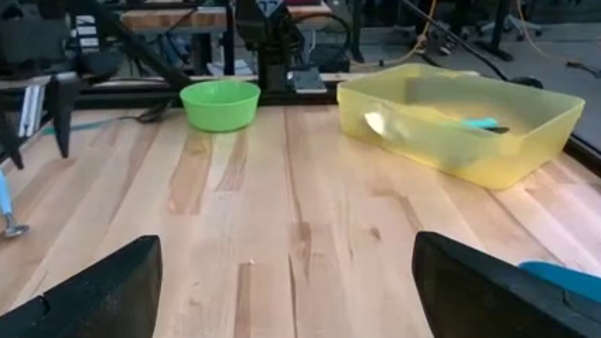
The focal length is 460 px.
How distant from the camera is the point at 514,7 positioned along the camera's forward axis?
15.129ft

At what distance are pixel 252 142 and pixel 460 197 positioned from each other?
0.274m

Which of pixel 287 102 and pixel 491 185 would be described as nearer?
pixel 491 185

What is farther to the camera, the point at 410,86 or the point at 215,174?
the point at 410,86

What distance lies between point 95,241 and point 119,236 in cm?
2.2

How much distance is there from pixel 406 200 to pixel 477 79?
0.281m

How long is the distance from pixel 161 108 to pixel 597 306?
698 mm

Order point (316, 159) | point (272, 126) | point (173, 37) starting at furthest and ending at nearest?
point (173, 37) → point (272, 126) → point (316, 159)

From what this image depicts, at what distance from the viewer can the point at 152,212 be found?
463 millimetres

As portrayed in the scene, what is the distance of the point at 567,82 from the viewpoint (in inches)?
141.29

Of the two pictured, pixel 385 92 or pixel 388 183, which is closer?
pixel 388 183

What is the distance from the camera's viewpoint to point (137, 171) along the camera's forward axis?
0.543 meters

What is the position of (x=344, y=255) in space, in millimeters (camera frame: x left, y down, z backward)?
(-38, 77, -414)

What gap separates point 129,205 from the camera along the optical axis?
0.475 meters

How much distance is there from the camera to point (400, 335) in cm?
33.3

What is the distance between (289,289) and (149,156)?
30.6 centimetres

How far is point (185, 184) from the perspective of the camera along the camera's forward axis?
0.521 metres

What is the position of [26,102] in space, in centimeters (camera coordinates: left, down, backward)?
(41.0, -10.0, -65.1)

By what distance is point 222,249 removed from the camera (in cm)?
41.4

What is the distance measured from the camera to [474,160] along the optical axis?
1.713 feet

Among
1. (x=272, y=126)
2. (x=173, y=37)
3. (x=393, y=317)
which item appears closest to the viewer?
(x=393, y=317)

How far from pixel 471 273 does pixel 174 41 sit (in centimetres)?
195.3

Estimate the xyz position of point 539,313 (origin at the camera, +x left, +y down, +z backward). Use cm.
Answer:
(-3.7, 2.3, -7.6)
